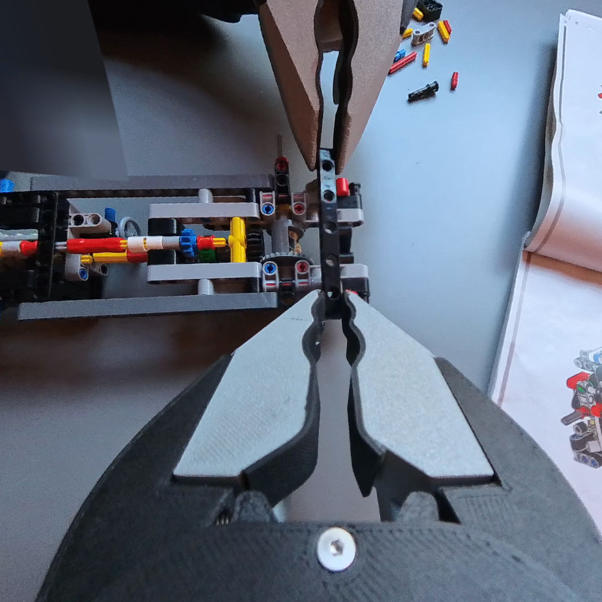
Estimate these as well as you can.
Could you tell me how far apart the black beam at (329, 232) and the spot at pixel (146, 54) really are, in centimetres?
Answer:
27.4 centimeters.
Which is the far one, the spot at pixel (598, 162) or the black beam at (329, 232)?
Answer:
The spot at pixel (598, 162).
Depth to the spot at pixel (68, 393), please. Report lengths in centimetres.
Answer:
19.1 centimeters.
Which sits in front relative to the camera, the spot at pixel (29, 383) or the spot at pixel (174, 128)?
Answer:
The spot at pixel (29, 383).
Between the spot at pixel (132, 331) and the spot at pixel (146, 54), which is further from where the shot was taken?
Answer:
The spot at pixel (146, 54).
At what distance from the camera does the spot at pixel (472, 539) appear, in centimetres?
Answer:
4.5 centimeters.
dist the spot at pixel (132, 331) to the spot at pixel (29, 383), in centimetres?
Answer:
6.0 centimeters.
